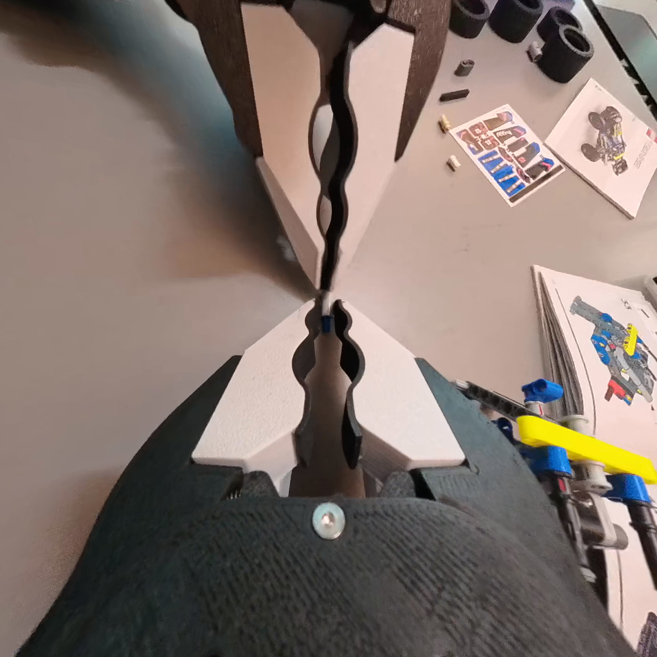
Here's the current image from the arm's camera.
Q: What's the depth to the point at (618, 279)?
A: The distance between the lens and the point at (618, 279) is 8.6 in.
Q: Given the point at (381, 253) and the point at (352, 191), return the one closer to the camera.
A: Of the point at (381, 253) and the point at (352, 191), the one in front from the camera's view is the point at (352, 191).
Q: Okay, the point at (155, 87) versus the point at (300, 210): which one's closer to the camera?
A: The nearer to the camera, of the point at (155, 87) and the point at (300, 210), is the point at (300, 210).
